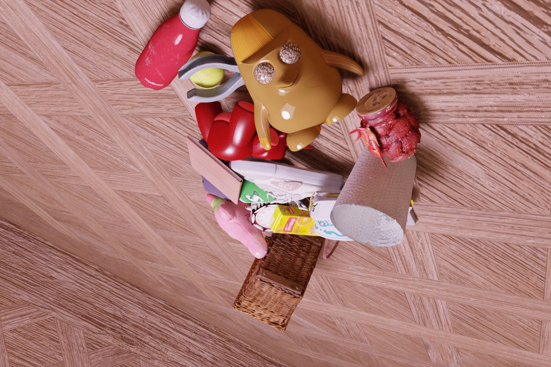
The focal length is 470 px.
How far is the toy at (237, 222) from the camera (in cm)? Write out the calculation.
Endpoints: (218, 197), (257, 258)
Physical size ≈ 19.1 cm
Apparent size = sqrt((257 - 218)^2 + (258 - 197)^2) = 72 px
Depth = focal length * physical size / apparent size = 470 * 19.1 / 72 = 124.7 cm
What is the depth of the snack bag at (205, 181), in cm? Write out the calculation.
Endpoints: (201, 138), (229, 199)
Physical size ≈ 16.2 cm
Apparent size = sqrt((229 - 201)^2 + (199 - 138)^2) = 67 px
Depth = focal length * physical size / apparent size = 470 * 16.2 / 67 = 113.6 cm
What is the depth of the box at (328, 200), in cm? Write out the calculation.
Endpoints: (309, 205), (412, 205)
Physical size ≈ 20.8 cm
Apparent size = 412 - 309 = 103 px
Depth = focal length * physical size / apparent size = 470 * 20.8 / 103 = 94.9 cm
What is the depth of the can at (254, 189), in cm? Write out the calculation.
Endpoints: (239, 199), (287, 199)
Physical size ≈ 11.0 cm
Apparent size = 287 - 239 = 48 px
Depth = focal length * physical size / apparent size = 470 * 11.0 / 48 = 107.7 cm
